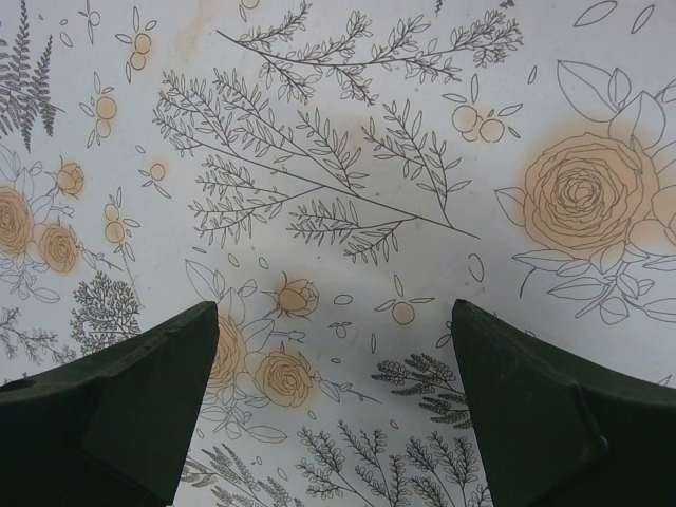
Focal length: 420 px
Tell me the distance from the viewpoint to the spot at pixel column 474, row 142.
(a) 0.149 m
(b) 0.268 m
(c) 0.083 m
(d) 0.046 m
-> a
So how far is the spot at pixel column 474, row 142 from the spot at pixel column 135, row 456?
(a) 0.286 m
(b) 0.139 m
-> b
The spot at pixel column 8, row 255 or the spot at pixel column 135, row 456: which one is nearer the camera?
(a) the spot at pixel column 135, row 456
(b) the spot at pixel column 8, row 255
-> a
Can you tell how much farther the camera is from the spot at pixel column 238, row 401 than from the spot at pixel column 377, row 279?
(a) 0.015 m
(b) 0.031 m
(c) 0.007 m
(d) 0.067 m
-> b
